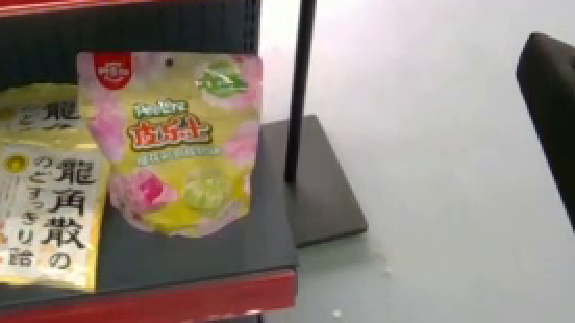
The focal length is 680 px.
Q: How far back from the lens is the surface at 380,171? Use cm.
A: around 153.3 cm
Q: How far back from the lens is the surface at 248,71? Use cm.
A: around 63.3 cm
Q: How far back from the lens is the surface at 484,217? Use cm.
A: around 148.6 cm
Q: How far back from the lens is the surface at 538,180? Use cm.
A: around 155.1 cm
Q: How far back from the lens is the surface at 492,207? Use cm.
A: around 150.3 cm
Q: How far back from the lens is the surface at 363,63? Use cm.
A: around 173.1 cm
